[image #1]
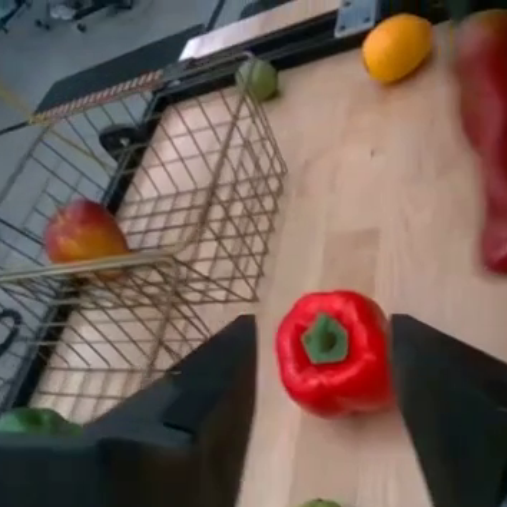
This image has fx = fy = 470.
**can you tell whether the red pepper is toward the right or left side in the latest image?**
Right.

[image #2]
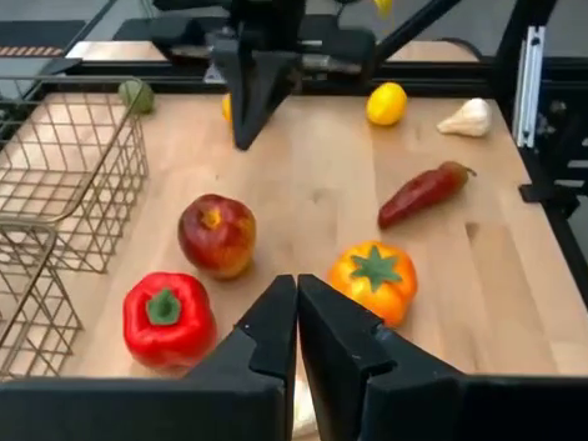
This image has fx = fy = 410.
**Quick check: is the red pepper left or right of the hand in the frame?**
Left.

